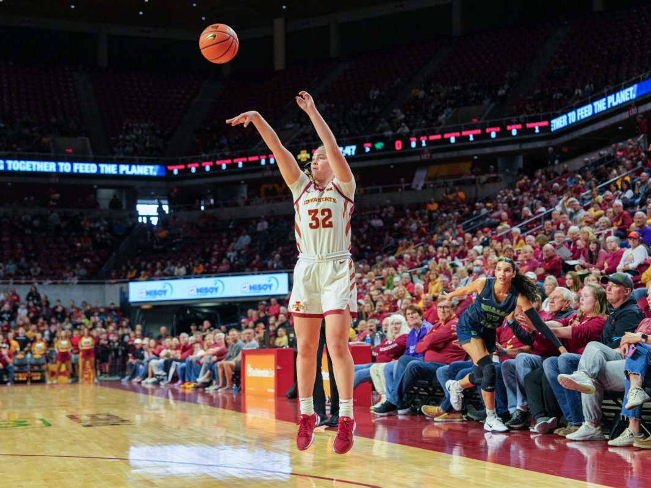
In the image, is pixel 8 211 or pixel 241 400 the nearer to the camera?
pixel 241 400

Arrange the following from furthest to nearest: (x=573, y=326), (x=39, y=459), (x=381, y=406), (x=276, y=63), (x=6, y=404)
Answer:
(x=276, y=63), (x=6, y=404), (x=381, y=406), (x=573, y=326), (x=39, y=459)

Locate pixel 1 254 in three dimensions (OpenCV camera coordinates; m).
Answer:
(-12.40, 0.39, 28.63)

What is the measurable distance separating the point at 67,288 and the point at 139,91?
41.7ft

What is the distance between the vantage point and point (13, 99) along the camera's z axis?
111 feet

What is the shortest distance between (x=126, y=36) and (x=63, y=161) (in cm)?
973

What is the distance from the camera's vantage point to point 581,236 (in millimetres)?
11838

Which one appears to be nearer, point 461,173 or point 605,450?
point 605,450

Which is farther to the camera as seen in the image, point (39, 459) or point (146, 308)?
point (146, 308)

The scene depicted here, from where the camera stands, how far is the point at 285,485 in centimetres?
456

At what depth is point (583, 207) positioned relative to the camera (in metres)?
16.1

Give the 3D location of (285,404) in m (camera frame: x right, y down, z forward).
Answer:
(-0.60, 2.37, 11.10)

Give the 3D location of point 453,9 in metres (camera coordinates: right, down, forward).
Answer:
(5.87, -10.75, 34.47)

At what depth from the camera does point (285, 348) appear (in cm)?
1264

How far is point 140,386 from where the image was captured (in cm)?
1774

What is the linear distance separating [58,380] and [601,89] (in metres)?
19.2

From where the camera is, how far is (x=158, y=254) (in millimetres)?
29575

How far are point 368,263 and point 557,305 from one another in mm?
15974

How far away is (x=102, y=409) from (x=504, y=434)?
615 centimetres

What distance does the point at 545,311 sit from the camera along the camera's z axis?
8769 mm

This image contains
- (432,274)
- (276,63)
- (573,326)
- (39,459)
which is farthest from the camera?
(276,63)

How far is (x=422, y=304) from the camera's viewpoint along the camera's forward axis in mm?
11790

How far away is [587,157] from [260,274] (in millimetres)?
11752
